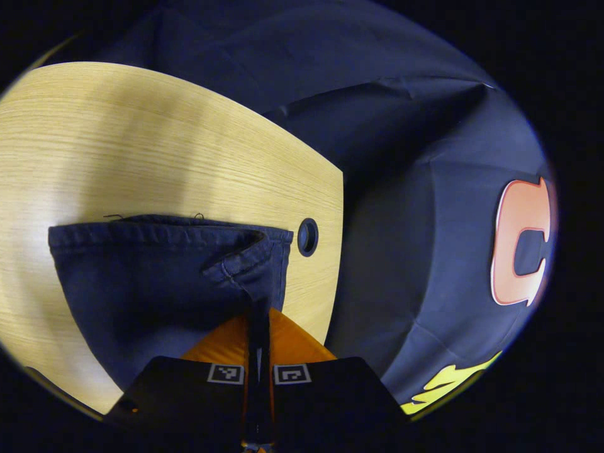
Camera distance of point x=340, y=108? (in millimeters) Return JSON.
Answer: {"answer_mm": 409}
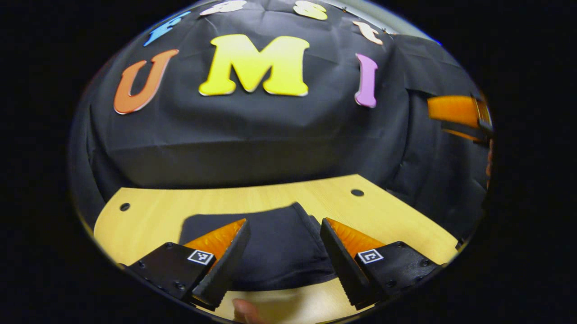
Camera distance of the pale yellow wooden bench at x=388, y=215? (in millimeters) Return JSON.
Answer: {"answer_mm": 335}
